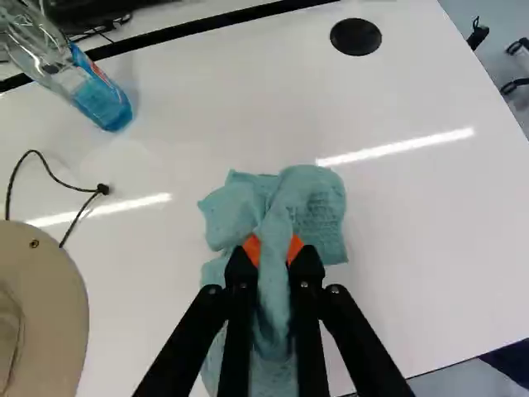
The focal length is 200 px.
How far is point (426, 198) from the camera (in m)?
0.271
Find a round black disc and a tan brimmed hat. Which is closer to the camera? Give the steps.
Round black disc: pixel (355, 36), depth ≈ 34.5 cm
Tan brimmed hat: pixel (52, 345), depth ≈ 22.8 cm
Depths: 22.8 < 34.5
Closer to the camera: tan brimmed hat
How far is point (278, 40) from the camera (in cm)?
35.3
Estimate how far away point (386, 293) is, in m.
0.244
